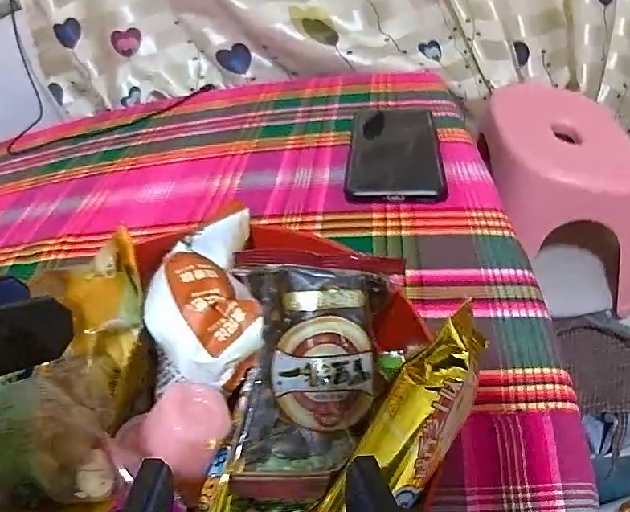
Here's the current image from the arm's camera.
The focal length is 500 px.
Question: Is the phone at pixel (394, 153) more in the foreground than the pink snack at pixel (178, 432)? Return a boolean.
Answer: False

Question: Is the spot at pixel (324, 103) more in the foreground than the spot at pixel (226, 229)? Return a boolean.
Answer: False

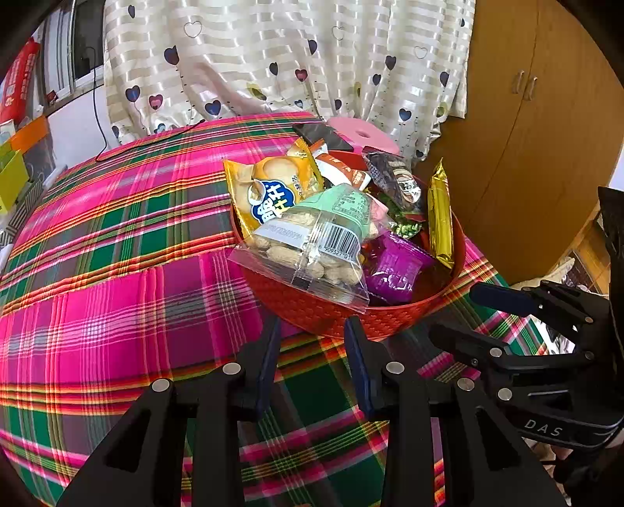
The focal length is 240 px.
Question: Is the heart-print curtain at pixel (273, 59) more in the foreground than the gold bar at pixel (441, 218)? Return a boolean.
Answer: False

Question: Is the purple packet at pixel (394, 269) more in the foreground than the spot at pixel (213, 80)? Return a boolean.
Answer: True

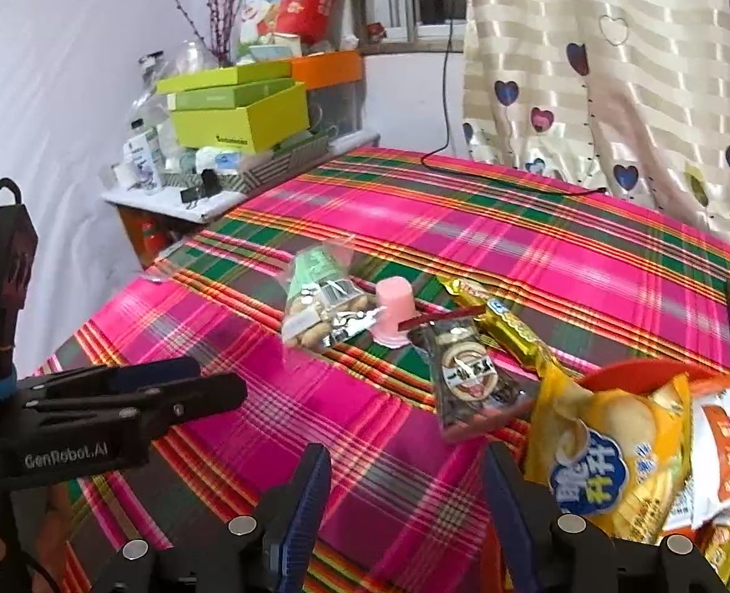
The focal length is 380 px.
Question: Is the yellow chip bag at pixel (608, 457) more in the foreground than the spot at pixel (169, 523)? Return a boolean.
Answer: True

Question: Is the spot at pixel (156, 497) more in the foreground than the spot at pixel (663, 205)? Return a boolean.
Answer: True

